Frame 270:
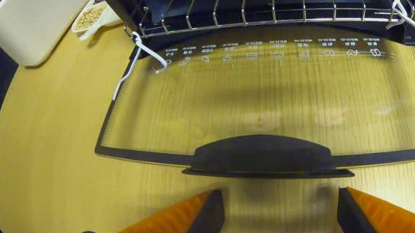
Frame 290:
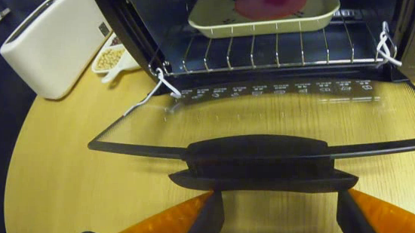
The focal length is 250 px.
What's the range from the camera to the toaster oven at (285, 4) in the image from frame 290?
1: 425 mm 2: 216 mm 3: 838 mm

2: 216 mm

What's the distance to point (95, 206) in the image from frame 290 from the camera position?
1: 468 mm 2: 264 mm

2: 264 mm

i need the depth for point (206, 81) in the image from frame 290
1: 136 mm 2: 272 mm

2: 272 mm

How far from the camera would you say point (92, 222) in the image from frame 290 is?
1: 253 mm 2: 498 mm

1: 253 mm

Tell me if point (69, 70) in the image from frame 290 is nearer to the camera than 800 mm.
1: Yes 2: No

1: Yes

